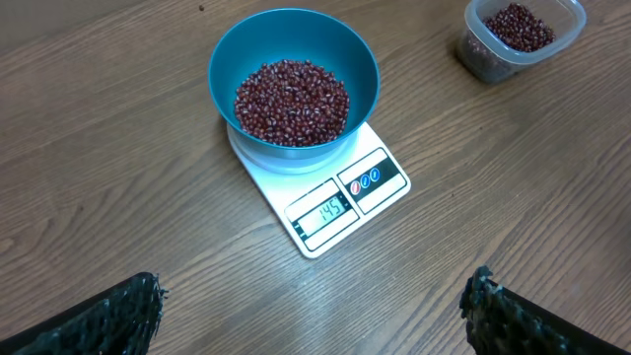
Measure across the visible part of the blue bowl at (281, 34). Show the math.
True size ≈ 16.3 cm
Opposite edges: (238, 23), (349, 135)
Size in the image = √((349 - 238)² + (135 - 23)²) = 158 px
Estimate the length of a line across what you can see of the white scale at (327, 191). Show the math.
True size ≈ 15.0 cm
Opposite edges: (265, 196), (369, 126)
Size in the image = √((369 - 265)² + (196 - 126)²) = 125 px
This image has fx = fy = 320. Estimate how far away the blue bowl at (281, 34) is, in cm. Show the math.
Depth = focal length · true size / size in the image = 320 · 16.3 / 158 = 33.0 cm
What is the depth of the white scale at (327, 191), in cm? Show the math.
Depth = focal length · true size / size in the image = 320 · 15.0 / 125 = 38.4 cm
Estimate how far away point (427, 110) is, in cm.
43.4
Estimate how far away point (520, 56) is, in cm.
38.8
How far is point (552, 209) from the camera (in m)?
0.399
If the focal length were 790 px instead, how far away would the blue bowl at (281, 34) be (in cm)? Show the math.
Depth = focal length · true size / size in the image = 790 · 16.3 / 158 = 81.5 cm
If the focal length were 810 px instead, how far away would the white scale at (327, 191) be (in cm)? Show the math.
Depth = focal length · true size / size in the image = 810 · 15.0 / 125 = 97.2 cm
